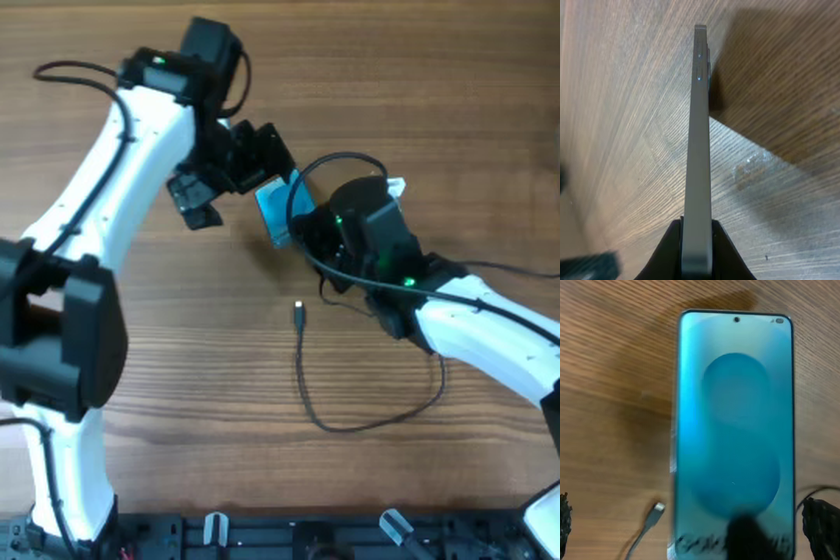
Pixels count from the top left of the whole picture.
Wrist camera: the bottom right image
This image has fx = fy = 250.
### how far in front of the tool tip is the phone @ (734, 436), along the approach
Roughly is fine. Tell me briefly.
Approximately 43 mm.

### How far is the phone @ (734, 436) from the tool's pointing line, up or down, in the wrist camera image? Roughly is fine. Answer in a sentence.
The phone @ (734, 436) is 8 mm up.

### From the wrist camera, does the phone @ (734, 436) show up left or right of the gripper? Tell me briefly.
From what I can see, right.

